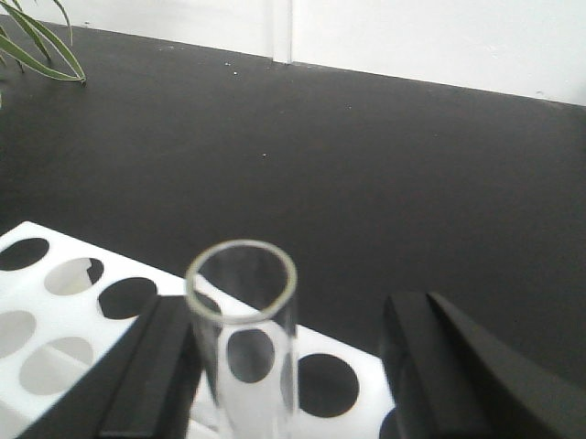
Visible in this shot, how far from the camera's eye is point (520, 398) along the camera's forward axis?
0.224 feet

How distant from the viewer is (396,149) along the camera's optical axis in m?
0.48

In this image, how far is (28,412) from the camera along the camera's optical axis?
0.14m

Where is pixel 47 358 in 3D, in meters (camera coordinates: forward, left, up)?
(0.167, 0.090, -0.056)

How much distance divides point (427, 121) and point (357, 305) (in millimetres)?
304

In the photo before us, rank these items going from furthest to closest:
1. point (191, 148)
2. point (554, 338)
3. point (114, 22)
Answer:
point (114, 22)
point (191, 148)
point (554, 338)

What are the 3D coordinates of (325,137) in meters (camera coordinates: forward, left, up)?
(0.502, -0.036, 0.074)

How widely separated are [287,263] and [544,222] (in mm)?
350

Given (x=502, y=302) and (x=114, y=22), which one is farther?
(x=114, y=22)

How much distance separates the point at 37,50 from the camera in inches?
27.96

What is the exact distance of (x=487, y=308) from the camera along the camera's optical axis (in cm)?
30.5

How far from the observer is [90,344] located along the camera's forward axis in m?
0.17

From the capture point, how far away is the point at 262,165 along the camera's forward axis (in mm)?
453

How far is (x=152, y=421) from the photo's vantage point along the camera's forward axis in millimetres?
72

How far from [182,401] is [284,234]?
0.909 feet

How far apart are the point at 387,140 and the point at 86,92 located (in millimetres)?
392

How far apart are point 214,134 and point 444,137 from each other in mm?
255

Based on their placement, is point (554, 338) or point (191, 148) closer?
point (554, 338)

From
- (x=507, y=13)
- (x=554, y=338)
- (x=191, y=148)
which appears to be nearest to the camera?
(x=554, y=338)

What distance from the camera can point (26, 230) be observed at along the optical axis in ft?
0.72

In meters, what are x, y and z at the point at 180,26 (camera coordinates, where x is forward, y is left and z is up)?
(0.755, 0.185, 0.296)

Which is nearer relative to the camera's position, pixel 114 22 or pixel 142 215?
pixel 142 215

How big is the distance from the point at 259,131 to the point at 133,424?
1.501ft
